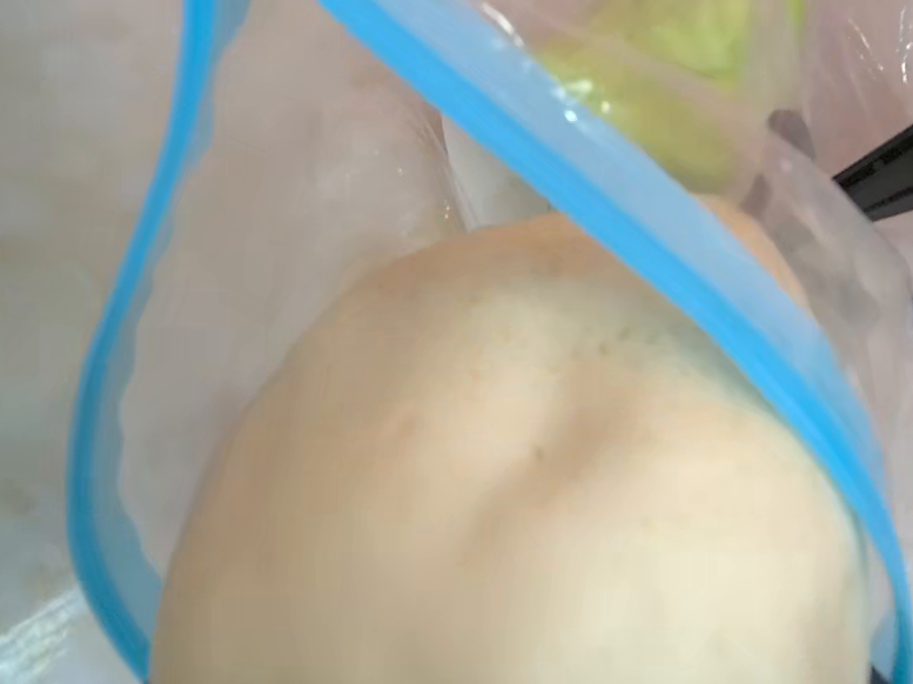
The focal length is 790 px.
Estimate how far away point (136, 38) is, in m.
0.208
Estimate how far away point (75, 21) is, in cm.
20.3
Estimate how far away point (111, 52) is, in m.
0.205
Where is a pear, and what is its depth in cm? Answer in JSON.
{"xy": [499, 577], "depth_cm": 6.4}
